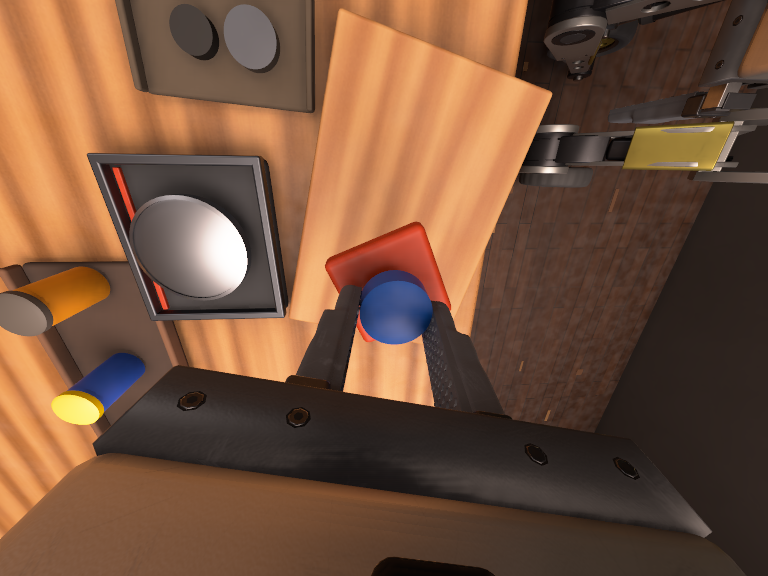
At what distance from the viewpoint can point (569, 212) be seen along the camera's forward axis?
108.5 cm

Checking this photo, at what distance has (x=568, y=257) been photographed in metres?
1.165

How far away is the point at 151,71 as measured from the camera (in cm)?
20.8

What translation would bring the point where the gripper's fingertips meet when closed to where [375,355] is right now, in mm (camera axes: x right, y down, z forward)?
(-15, 72, 190)

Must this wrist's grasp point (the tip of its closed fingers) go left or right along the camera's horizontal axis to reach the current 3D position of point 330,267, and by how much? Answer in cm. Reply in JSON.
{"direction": "left", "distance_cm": 3.4}

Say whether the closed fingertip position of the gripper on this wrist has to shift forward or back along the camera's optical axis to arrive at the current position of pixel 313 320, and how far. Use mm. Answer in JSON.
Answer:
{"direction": "forward", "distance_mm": 130}

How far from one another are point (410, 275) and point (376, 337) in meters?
0.036

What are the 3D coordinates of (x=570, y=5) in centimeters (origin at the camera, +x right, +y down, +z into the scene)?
(32.6, -49.3, 48.1)

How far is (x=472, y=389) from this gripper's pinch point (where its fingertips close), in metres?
0.070

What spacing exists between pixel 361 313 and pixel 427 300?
0.107 feet

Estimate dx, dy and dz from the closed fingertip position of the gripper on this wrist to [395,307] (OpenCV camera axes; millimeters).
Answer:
(1, -2, -22)

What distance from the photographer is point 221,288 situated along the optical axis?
0.815 ft

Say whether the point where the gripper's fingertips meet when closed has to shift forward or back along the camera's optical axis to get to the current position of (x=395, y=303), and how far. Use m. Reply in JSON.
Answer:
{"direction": "back", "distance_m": 0.023}

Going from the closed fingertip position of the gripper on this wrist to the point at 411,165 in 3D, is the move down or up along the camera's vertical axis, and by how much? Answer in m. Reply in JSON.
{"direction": "up", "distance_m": 0.113}

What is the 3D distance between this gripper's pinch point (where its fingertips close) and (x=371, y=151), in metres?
0.141

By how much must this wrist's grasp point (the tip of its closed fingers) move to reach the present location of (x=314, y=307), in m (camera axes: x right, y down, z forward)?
(-0.074, 0.008, 0.124)

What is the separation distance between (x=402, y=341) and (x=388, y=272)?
36 millimetres

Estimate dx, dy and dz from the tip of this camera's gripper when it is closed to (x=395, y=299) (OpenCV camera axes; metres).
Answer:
(0.001, -0.006, -0.024)

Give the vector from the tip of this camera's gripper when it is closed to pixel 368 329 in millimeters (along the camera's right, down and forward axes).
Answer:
(-12, 9, -15)

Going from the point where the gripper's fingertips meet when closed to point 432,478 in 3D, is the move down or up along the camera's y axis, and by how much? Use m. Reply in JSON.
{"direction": "down", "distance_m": 0.023}
